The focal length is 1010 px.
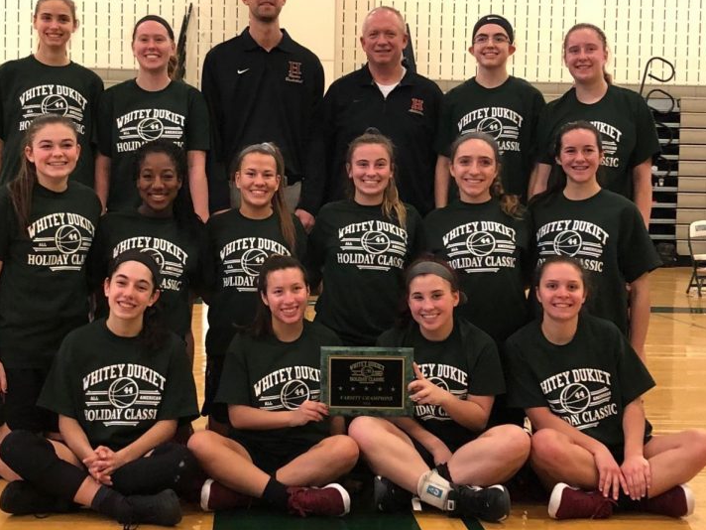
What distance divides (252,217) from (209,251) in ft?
0.67

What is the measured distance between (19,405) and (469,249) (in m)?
1.70

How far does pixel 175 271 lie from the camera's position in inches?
146

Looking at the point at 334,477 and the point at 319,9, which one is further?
the point at 319,9

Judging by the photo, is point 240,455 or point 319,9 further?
point 319,9

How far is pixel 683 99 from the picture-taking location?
1404 centimetres

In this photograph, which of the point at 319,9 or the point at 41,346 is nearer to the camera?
the point at 41,346

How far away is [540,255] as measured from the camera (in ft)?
12.4

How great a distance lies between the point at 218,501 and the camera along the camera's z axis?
3303 mm

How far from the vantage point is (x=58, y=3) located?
398cm

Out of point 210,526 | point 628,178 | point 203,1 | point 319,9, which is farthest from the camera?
point 203,1

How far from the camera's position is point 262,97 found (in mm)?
4368

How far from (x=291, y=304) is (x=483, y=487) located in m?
0.87

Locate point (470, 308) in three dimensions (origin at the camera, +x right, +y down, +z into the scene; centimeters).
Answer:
(44, 16, 376)

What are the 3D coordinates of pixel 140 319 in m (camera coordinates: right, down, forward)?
(-0.72, 0.18, 3.46)

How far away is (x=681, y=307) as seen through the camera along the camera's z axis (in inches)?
382

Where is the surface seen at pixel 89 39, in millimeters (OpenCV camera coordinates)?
(-3328, -2852, 12819)

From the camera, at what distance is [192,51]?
12.9 m

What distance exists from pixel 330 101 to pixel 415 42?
932 cm

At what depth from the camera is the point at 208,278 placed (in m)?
3.77

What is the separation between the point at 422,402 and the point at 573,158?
107 cm

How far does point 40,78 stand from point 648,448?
2.69 m

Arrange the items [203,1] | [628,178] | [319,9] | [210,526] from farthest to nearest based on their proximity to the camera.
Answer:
[203,1] > [319,9] > [628,178] > [210,526]
